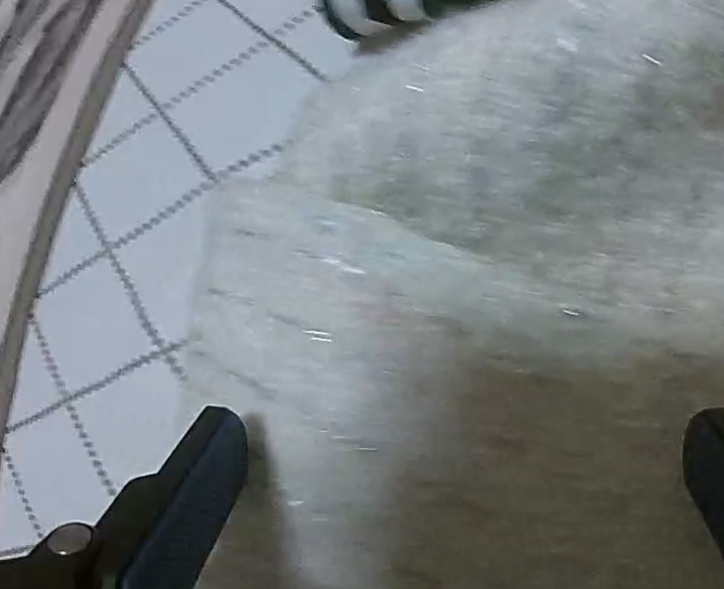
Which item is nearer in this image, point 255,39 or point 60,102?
point 255,39

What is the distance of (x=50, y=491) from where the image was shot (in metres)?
0.272

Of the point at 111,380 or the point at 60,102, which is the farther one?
the point at 60,102

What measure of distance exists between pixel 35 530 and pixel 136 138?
21.7cm

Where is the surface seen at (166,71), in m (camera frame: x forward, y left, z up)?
(0.308, 0.113, 0.120)

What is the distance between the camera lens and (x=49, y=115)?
357mm

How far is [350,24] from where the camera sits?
0.206 metres

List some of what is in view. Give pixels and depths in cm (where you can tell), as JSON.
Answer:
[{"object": "fluffy white knit garment", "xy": [654, 205]}, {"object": "bed cover", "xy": [138, 168], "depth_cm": 29.5}]

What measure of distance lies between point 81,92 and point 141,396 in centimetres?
20.9

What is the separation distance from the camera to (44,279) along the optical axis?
31.1cm

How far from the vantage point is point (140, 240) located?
0.918ft

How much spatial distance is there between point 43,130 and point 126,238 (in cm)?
14.5

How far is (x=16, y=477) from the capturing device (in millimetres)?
289

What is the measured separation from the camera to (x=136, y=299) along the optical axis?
0.272m

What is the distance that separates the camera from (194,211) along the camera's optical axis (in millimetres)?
268

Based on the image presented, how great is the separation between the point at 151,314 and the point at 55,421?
0.087 meters

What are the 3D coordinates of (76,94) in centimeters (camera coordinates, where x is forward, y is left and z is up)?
(34.6, 19.0, 12.3)
